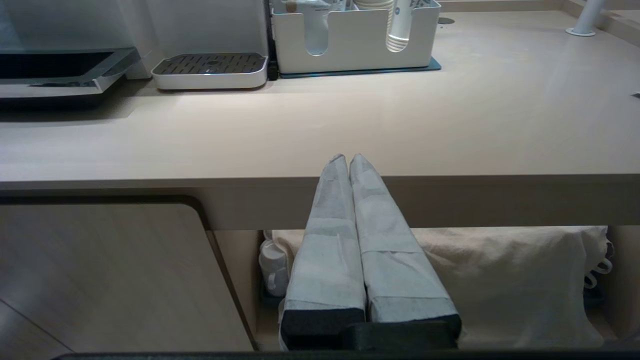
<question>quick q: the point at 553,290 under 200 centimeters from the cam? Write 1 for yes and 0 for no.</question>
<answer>1</answer>
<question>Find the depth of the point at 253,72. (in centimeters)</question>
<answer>52.6 centimeters</answer>
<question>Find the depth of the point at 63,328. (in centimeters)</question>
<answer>65.3 centimeters</answer>
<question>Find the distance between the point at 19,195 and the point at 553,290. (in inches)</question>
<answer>36.7 inches</answer>
